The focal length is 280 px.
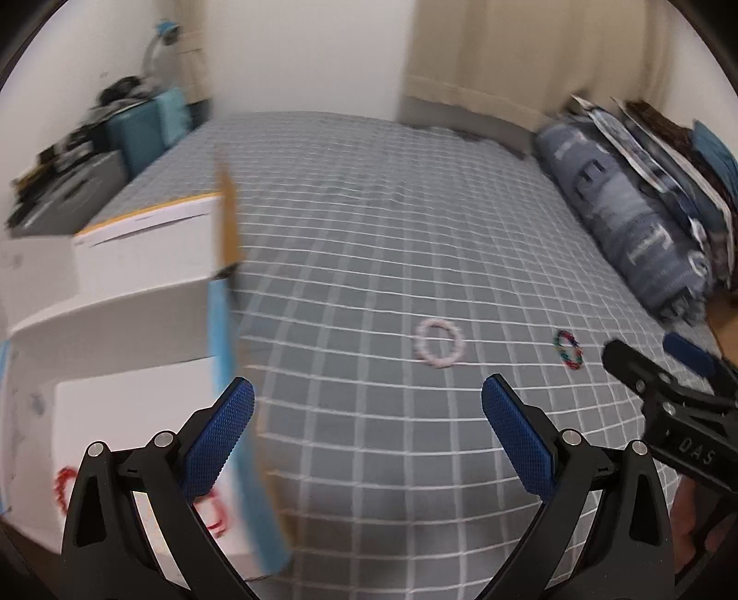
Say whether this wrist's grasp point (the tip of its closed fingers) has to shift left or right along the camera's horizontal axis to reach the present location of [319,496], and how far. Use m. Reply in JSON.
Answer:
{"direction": "left", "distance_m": 0.045}

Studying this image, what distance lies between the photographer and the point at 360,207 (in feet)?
1.914

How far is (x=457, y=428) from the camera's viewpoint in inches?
10.83

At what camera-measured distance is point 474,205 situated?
26.33 inches

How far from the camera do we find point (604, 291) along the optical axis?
0.487m

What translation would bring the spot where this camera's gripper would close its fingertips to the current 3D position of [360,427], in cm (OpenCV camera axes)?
(-0.6, 9.1, 13.9)

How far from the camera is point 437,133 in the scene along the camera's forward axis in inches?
36.70

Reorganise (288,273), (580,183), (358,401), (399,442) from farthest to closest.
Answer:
1. (580,183)
2. (288,273)
3. (358,401)
4. (399,442)

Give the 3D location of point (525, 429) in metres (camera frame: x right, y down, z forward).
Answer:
(0.049, 0.039, 0.071)

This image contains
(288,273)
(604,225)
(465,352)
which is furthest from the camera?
(604,225)

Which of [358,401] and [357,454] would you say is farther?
[358,401]

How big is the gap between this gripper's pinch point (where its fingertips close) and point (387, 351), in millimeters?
208

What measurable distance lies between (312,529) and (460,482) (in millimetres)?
151

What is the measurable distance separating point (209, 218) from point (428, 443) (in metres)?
0.448

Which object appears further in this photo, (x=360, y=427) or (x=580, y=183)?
(x=580, y=183)

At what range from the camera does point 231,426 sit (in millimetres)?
86

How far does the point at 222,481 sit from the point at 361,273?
1.109 ft

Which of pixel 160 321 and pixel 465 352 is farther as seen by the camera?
pixel 465 352

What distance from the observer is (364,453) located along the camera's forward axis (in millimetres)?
252

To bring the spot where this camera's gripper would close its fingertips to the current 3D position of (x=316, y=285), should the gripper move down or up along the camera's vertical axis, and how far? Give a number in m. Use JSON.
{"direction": "up", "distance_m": 0.060}

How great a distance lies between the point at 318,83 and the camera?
2.835 ft

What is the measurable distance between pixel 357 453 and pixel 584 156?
1050 millimetres

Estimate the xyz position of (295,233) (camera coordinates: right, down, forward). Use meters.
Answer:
(-0.128, -0.124, 0.488)

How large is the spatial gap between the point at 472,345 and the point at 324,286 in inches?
8.62

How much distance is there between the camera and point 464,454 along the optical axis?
0.255 m

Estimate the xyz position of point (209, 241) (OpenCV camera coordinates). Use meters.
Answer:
(-0.257, -0.101, 0.404)

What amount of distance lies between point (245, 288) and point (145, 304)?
0.585ft
